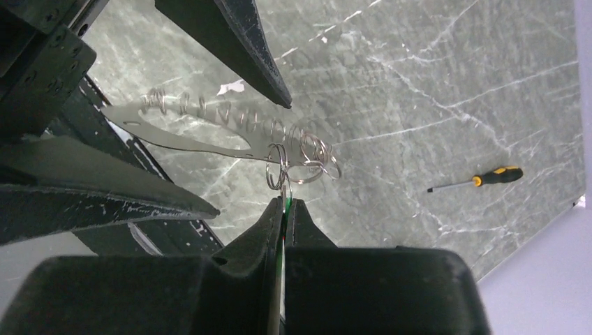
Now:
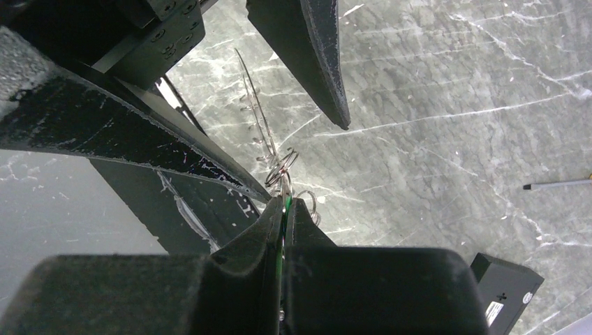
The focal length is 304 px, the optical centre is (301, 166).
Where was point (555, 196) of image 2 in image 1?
[449, 195]
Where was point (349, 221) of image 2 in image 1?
hidden
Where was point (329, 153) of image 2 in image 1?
[273, 174]
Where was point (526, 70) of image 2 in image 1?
[425, 100]
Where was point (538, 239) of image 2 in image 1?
[439, 229]
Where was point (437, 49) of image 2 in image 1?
[358, 84]
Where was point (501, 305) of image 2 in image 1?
hidden
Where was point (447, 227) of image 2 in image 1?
[373, 228]
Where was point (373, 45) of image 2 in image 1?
[307, 81]
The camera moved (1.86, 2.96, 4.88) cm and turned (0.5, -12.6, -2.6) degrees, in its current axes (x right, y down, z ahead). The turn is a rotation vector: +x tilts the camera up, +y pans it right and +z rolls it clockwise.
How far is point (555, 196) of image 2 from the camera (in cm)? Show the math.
Same point in image 1: (449, 195)
Lens distortion: small
Without the rotation = (449, 195) rotated by (-0.5, 12.6, 2.6) degrees = (542, 212)
Parallax in y = 212 - 196 = 16 px
Pixels from centre = 212 - 166 = 46 px
Depth = (focal length * move down - pixels from centre * move ahead) / parallax = (304 * 2.96 - 46 * 4.88) / 16 = (899.84 - 224.48) / 16 = 675.36 / 16 = 42.2 cm
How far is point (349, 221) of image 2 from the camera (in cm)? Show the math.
Same point in image 1: hidden, so can't triangulate
Depth by eye ~ 38.9 cm
